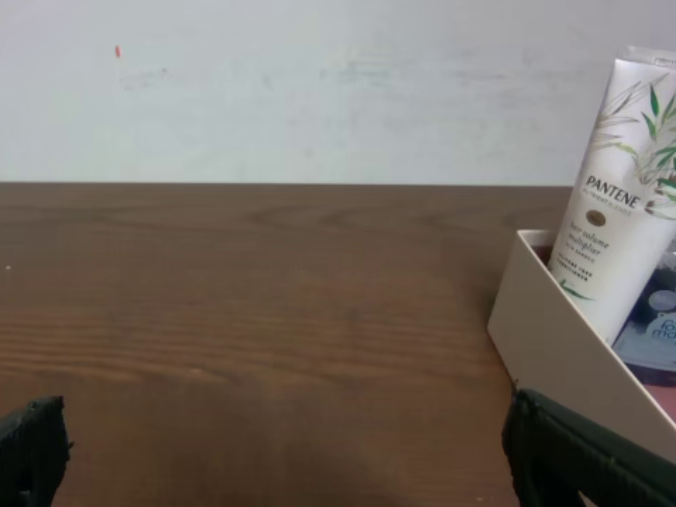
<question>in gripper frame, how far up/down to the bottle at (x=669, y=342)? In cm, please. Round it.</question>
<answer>Down by 11 cm</answer>
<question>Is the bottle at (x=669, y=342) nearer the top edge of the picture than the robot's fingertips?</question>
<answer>Yes</answer>
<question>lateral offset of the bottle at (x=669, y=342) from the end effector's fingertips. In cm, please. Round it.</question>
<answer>Right by 25 cm</answer>
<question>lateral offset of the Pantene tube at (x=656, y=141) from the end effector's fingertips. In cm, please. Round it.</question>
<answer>Right by 19 cm</answer>
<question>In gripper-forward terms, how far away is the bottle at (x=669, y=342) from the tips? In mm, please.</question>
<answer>168 mm</answer>
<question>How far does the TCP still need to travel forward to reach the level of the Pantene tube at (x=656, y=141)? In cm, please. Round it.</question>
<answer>16 cm</answer>
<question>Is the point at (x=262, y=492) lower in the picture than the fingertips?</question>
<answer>Yes</answer>
